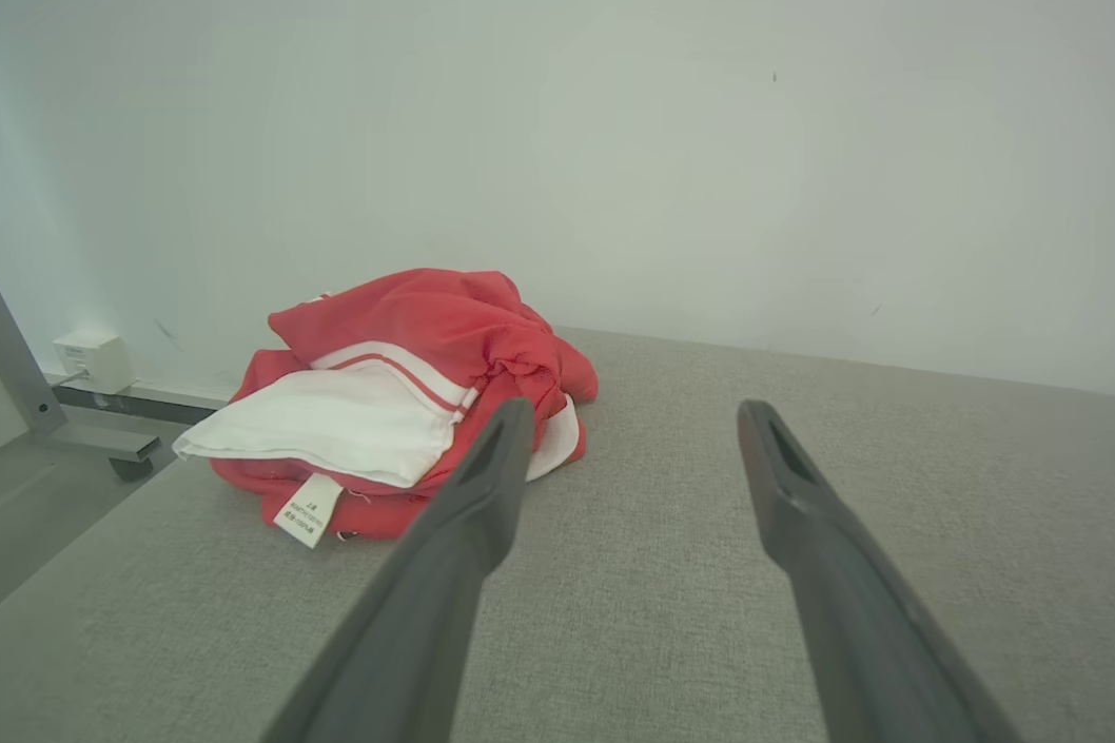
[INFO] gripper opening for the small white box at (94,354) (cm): 10
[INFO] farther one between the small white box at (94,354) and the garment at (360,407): small white box
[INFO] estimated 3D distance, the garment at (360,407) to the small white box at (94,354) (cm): 87
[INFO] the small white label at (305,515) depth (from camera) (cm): 24
